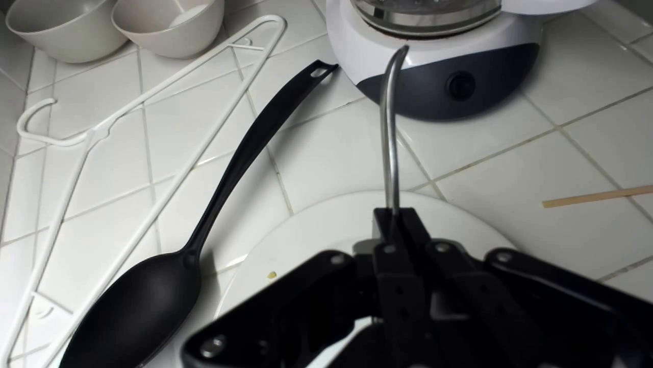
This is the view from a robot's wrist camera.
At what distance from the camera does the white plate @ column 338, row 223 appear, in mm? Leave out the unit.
273
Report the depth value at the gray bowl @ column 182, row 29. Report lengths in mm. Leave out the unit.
381
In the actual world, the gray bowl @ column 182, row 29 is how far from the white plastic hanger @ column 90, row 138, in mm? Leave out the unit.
153
